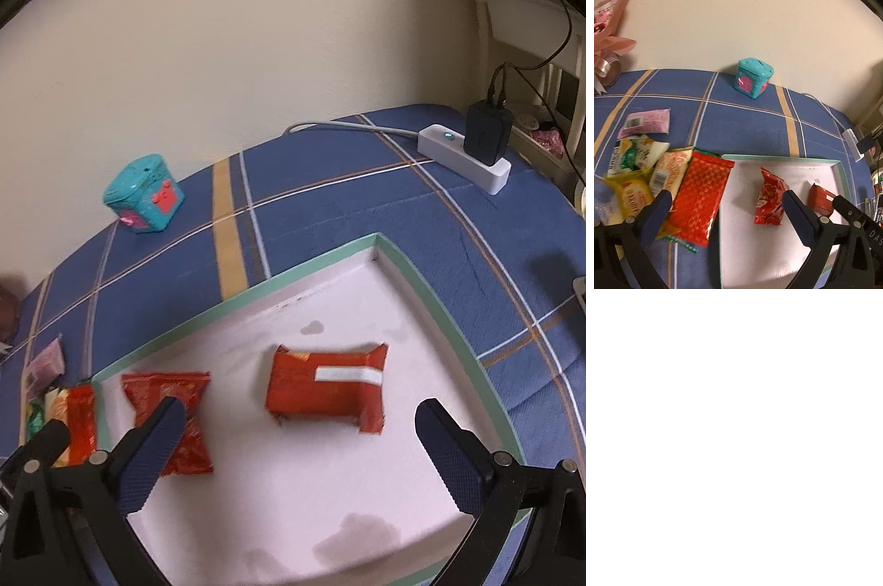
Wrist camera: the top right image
viewer distance to the pink pack near (647,122)	8 in
depth at the flat red foil pack near (702,198)	6 in
the puffy red bag near (769,200) depth	7 in
the surface at (653,208) compared to the orange pack near (672,171), nearer	The surface at (653,208)
viewer distance to the green-white pack near (638,153)	7 in
